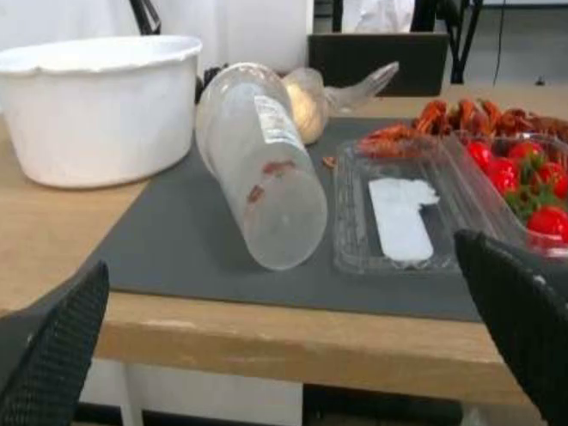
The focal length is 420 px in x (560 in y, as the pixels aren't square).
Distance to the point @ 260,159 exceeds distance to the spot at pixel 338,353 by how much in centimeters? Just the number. 4.2
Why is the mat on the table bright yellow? The mat is actually dark grey, not yellow.
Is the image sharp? No, it is somewhat soft and low in resolution.
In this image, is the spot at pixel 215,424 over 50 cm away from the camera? yes
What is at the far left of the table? A white plastic tub
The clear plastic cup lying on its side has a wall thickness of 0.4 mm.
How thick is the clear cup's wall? The clear cup's wall is 0.4 mm thick.
